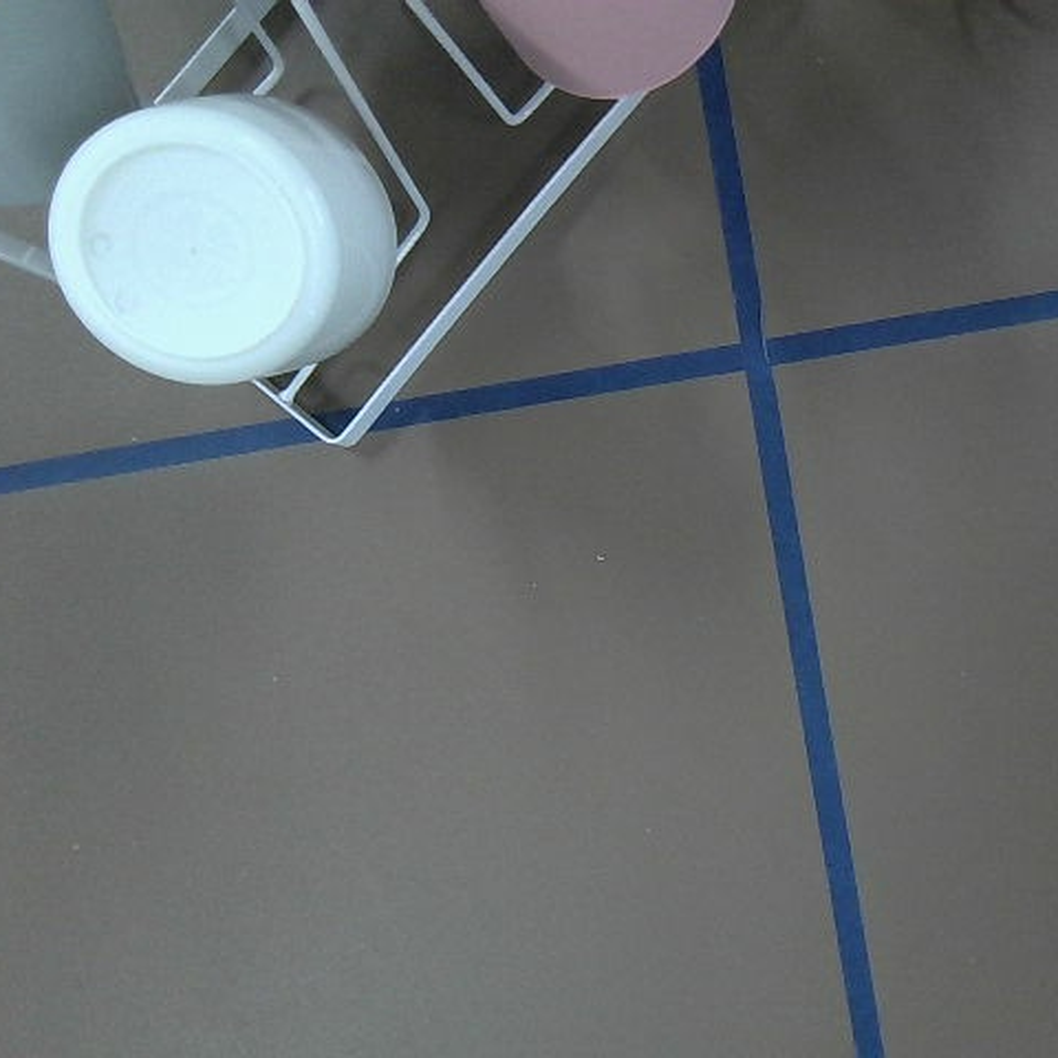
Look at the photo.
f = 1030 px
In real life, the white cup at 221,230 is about 0.08 metres long.
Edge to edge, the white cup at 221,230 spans 0.06 metres.
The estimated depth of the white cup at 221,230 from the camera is 0.22 metres.
